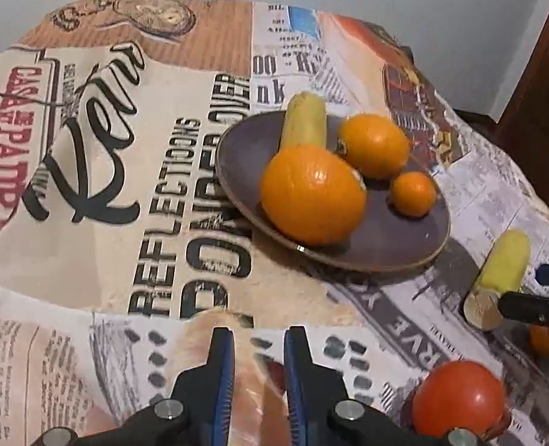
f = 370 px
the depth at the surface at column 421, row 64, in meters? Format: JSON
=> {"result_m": 1.642}
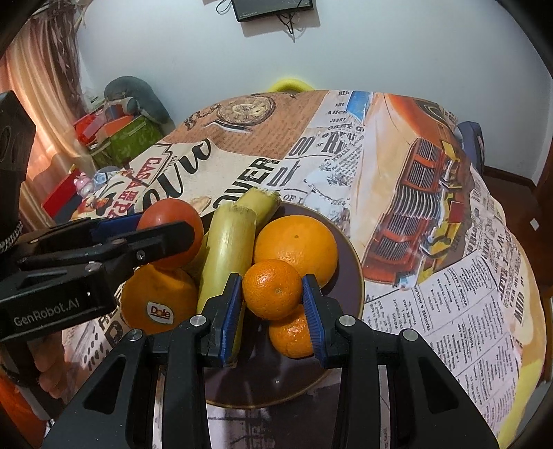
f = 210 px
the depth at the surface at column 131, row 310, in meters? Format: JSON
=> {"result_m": 0.117}
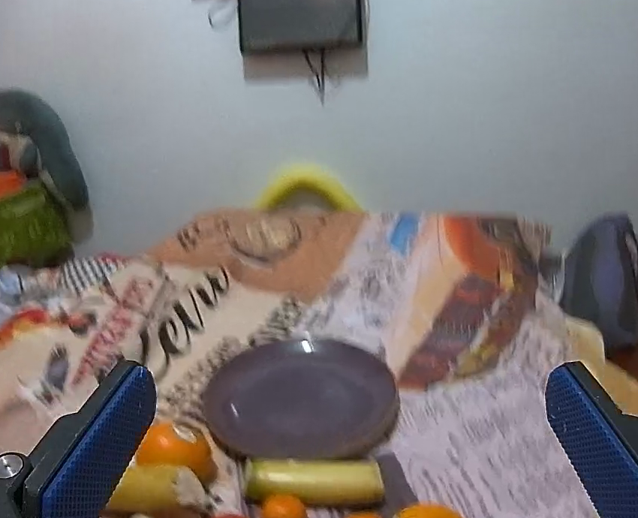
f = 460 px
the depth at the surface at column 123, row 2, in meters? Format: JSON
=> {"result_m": 1.396}
